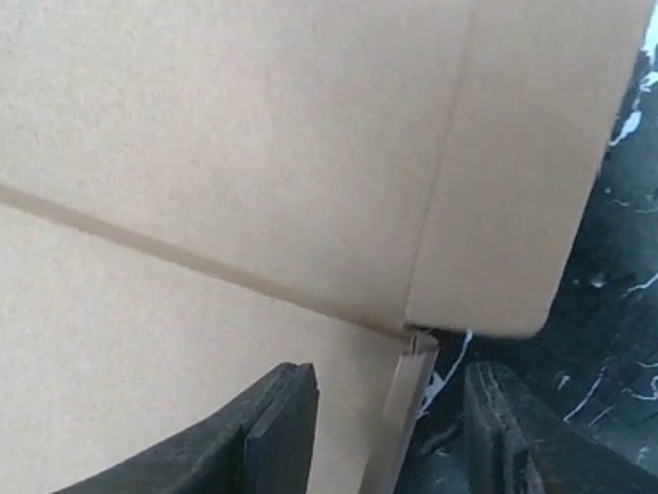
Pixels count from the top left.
How much distance separates the camera from the spot at pixel <653, 308>?
A) 7.7 cm B) 14.9 cm
Answer:
B)
What is the distance between the camera and the spot at pixel <555, 428>?
A) 6.4 cm B) 9.9 cm C) 4.1 cm D) 2.6 cm
Answer:
B)
Which is farther from the spot the photo was taken from, the spot at pixel <505, 102> or the spot at pixel <299, 154>?
A) the spot at pixel <505, 102> B) the spot at pixel <299, 154>
Answer:
B)
I'd like the distance from the camera to the spot at pixel <347, 278>.
A) 16.6 cm B) 37.5 cm C) 24.9 cm
Answer:
A)
Please tell me the depth of the spot at pixel <222, 328> as seen from the camera.
A) 17.9 cm B) 4.3 cm C) 2.1 cm D) 8.8 cm
Answer:
A)
The spot at pixel <648, 219> — depth?
A) 8.8 cm B) 14.6 cm C) 5.4 cm
Answer:
B)
